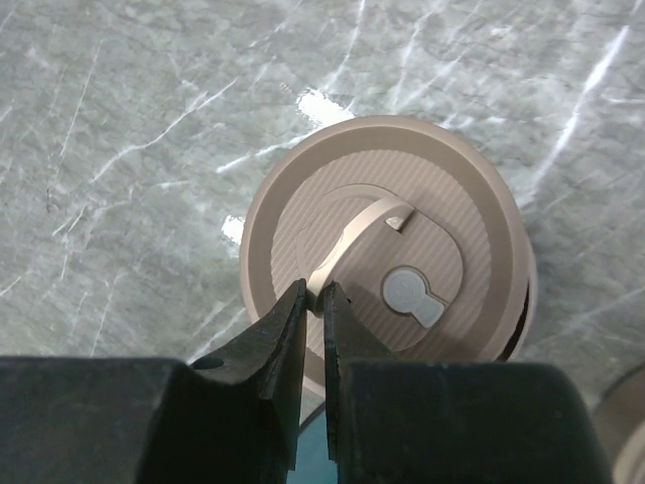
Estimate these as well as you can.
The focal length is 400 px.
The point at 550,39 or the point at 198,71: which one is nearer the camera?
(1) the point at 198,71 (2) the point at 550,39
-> (2)
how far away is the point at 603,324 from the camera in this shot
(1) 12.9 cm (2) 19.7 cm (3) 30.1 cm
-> (2)
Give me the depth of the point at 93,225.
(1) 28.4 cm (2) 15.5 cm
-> (1)
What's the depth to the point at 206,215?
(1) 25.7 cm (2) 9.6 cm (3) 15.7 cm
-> (1)
